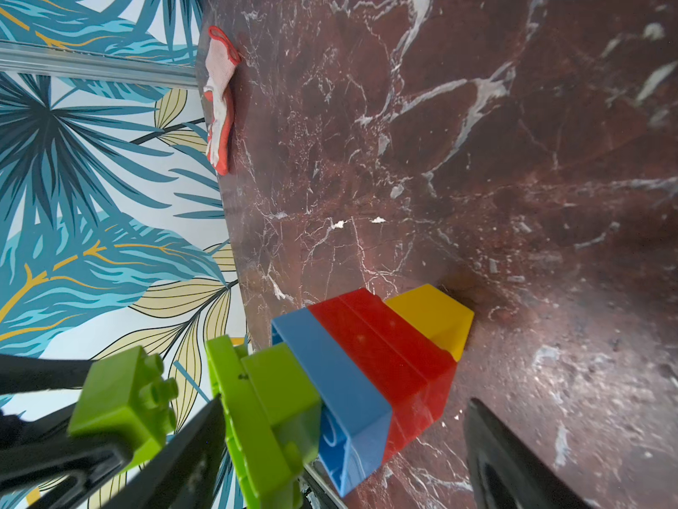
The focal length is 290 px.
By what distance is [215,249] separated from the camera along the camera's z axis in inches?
26.26

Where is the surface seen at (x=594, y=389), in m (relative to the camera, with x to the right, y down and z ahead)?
(0.107, 0.052, 0.119)

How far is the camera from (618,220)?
103mm

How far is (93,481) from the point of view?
0.352ft

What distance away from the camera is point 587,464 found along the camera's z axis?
127 mm

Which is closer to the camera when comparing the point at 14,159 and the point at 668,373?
the point at 668,373

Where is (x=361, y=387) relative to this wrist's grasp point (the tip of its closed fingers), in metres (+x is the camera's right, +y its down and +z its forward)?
(0.007, -0.003, 0.011)

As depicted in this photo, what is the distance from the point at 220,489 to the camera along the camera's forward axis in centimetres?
53.1

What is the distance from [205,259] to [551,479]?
687 millimetres

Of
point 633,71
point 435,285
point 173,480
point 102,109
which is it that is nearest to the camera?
point 173,480

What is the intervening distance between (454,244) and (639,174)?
7.8 cm

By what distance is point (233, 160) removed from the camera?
48.8 centimetres

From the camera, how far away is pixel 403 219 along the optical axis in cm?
19.1

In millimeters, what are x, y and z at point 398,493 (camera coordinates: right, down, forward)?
(52, 194, 252)

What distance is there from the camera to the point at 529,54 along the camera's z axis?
11.6cm

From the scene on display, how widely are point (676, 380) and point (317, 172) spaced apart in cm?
24.6

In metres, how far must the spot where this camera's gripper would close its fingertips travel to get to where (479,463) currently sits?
0.042

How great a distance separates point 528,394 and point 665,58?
0.441 feet

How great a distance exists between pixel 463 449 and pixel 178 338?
0.599 meters

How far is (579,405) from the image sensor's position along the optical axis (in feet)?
0.409

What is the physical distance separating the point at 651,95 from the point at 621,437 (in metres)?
0.120

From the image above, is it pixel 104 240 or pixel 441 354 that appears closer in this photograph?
pixel 441 354

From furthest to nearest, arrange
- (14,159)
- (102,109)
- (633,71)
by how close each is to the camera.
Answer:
1. (102,109)
2. (14,159)
3. (633,71)

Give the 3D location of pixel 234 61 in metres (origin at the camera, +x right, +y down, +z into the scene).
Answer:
(-0.137, -0.235, 0.371)

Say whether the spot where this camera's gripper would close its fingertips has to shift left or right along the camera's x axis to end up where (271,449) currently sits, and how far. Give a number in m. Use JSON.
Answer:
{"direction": "left", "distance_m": 0.022}

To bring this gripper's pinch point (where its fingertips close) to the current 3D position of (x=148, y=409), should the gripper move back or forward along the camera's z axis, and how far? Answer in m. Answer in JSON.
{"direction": "forward", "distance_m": 0.019}

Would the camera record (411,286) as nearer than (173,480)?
No
